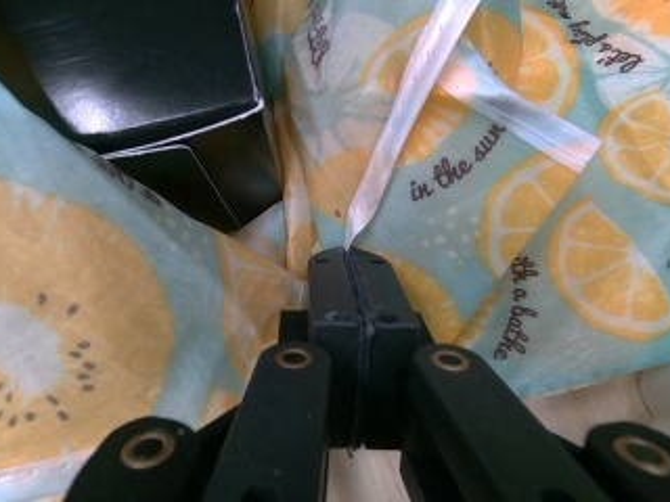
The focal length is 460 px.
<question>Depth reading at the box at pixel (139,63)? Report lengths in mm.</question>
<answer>72</answer>
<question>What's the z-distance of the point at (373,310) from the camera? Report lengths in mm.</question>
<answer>76</answer>
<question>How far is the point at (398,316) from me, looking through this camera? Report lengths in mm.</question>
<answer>75</answer>
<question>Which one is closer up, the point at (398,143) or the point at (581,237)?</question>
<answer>point at (398,143)</answer>
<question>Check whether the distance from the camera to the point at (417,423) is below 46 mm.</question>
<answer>no</answer>
